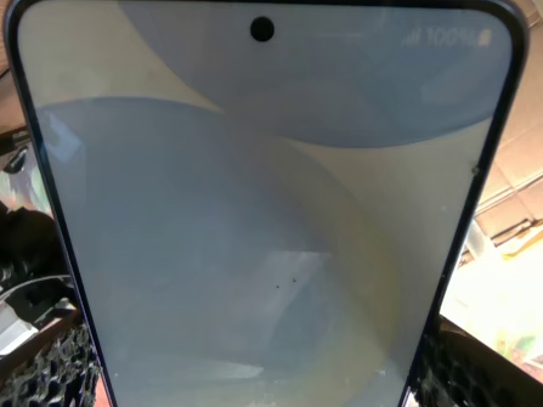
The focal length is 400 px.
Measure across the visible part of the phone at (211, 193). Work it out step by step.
Real size ≈ 7.4 cm
Endpoints: (48, 192), (478, 197)
Apparent size = √((478 - 48)² + (197 - 192)²) = 430 px
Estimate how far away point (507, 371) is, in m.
0.064
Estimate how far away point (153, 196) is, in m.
0.068
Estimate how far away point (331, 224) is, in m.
0.069
